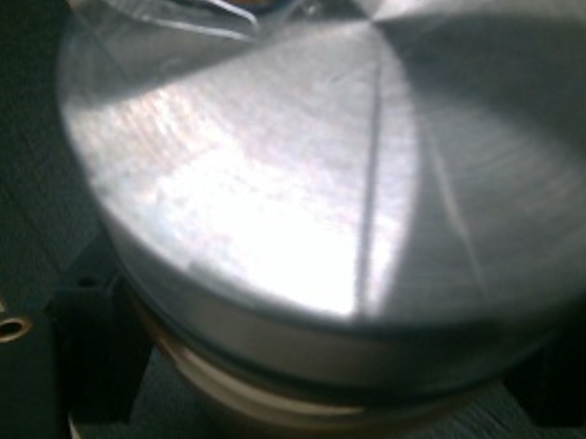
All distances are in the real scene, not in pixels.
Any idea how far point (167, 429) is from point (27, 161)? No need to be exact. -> 12 cm
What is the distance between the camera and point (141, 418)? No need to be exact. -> 14 cm
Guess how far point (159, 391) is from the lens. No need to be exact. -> 15 cm
